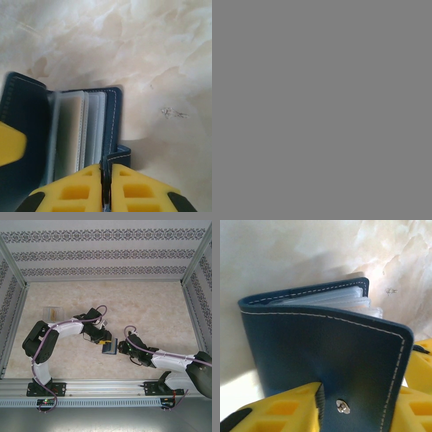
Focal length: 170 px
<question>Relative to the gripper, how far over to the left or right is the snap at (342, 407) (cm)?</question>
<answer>left by 0.5 cm</answer>
